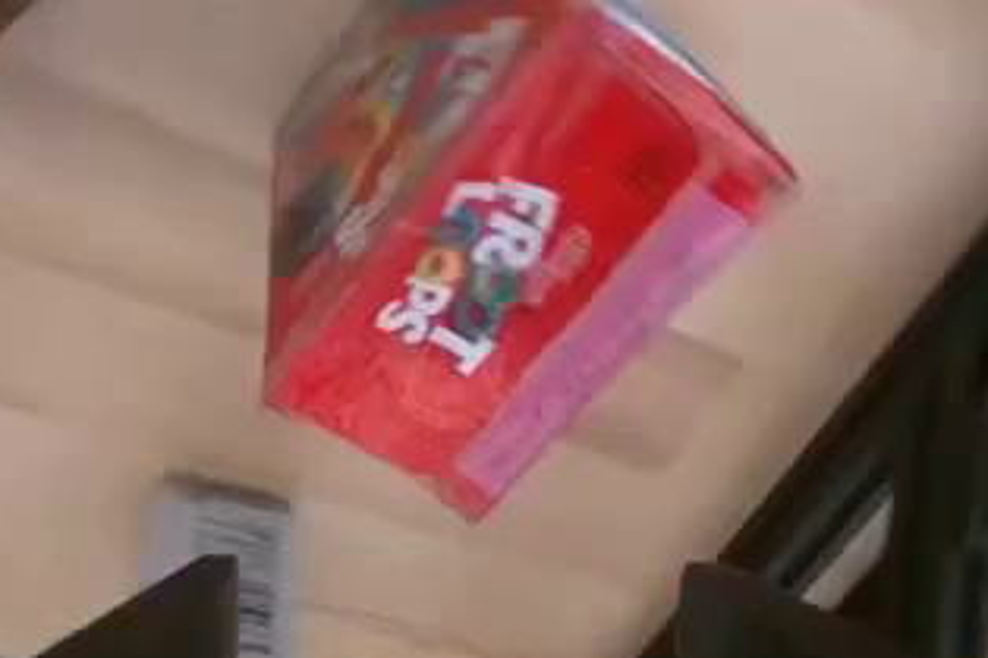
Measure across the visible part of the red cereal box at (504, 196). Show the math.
Actual span: about 7.1 cm
Edges: (338, 437), (640, 2)
Apparent span = sqrt((640 - 338)^2 + (437 - 2)^2) = 530 px
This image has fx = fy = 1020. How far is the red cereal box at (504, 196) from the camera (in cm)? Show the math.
Distance = focal length * actual span / apparent span = 1020 * 7.1 / 530 = 13.7 cm
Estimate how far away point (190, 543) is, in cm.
27.6
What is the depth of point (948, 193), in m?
0.27
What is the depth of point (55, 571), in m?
0.32
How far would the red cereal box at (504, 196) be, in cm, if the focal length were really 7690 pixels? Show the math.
Distance = focal length * actual span / apparent span = 7690 * 7.1 / 530 = 103.0 cm
